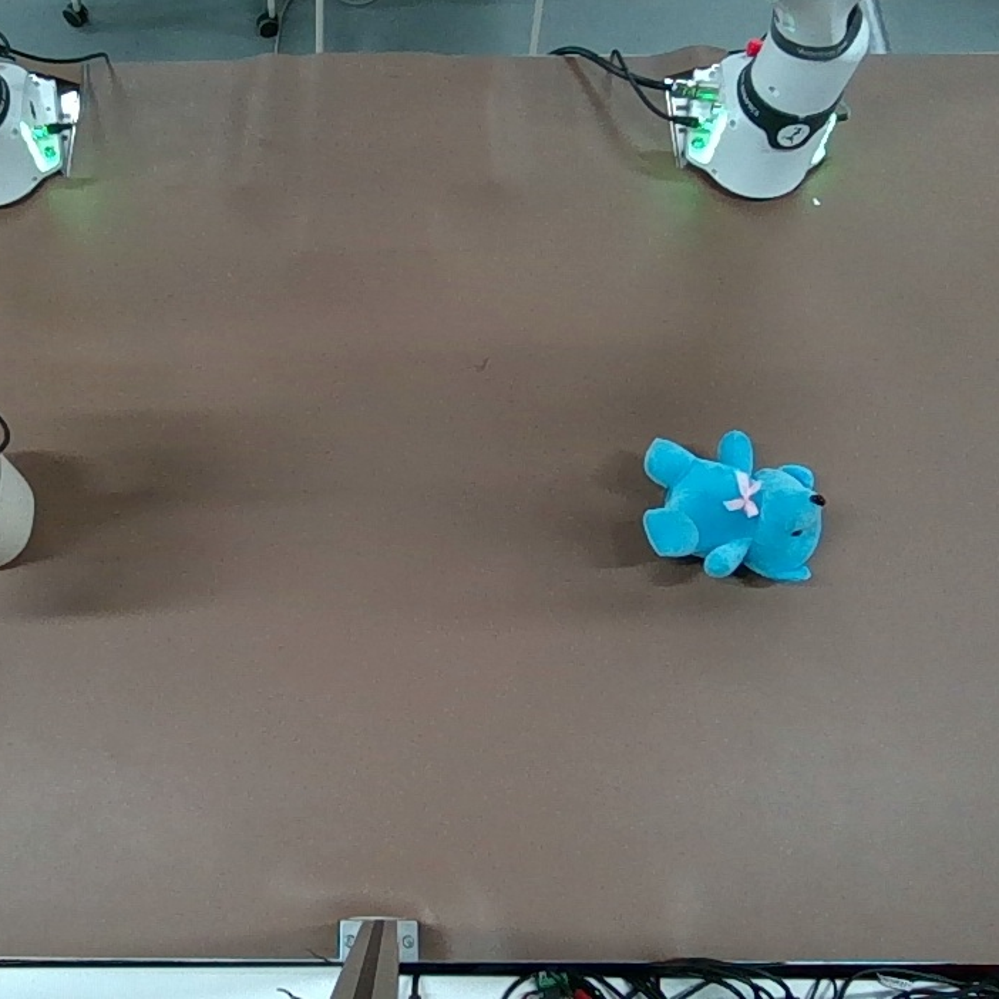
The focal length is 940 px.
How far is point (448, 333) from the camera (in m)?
1.216
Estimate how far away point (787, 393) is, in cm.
117.8
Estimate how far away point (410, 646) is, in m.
1.069
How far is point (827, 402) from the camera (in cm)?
116.8
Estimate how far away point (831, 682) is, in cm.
105.1
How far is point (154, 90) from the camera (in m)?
1.369
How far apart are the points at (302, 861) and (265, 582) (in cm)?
30.8
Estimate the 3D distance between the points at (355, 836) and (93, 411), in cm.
60.3
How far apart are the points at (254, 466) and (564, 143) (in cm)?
64.2
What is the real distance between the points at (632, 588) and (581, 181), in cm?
57.9
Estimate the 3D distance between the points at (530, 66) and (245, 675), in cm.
95.7
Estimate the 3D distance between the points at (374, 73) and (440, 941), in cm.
113.2
